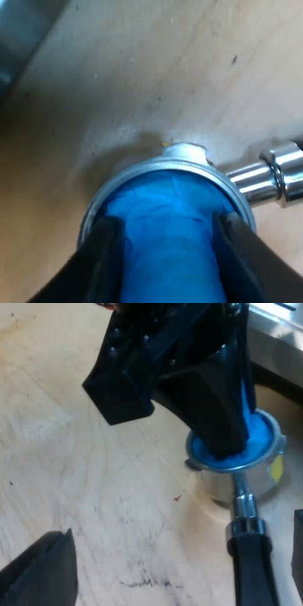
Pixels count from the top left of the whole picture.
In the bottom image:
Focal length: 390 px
From the camera's point of view, which is nearer: the spot at pixel (188,548) or the wooden table @ (43,429)?
the spot at pixel (188,548)
Does the spot at pixel (166,375) fall at a range of less than 40 centimetres from the camera? Reply YES or NO.
YES
In this picture, how far from the camera is the spot at pixel (15,551)?
27.1 centimetres
